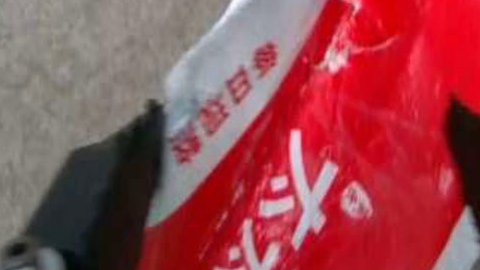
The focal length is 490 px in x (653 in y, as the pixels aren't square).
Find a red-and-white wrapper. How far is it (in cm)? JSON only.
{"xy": [311, 247], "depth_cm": 13.2}
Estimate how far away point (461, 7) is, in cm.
13.8
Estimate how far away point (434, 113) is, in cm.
13.4
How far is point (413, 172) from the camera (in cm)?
13.2
